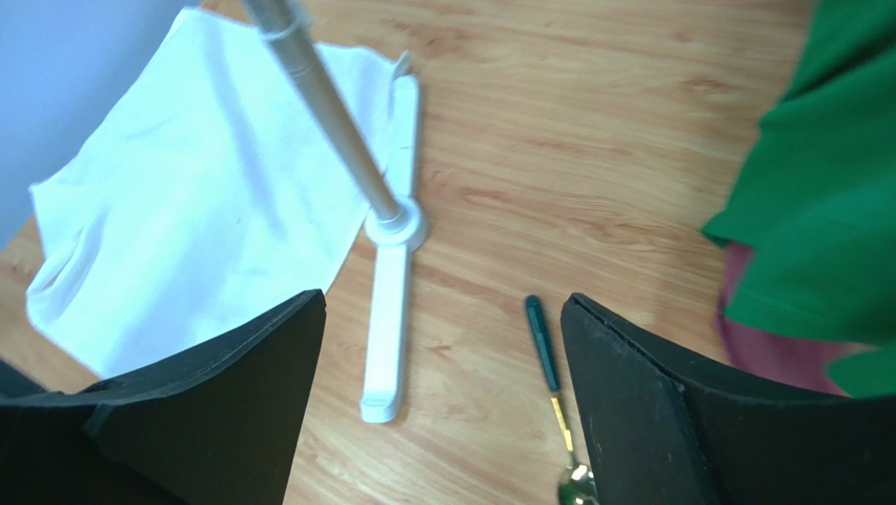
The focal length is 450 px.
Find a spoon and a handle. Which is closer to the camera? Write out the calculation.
Spoon: at (570, 483), depth: about 34.5 cm
Handle: at (533, 304), depth: about 40.1 cm
Comparison: 34.5 < 40.1
Closer to the camera: spoon
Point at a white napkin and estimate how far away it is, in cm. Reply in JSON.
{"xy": [200, 210], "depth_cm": 53.8}
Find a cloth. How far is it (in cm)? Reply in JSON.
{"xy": [810, 210], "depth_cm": 20.5}
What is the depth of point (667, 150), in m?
0.442
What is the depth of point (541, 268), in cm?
42.2
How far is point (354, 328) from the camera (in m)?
0.437
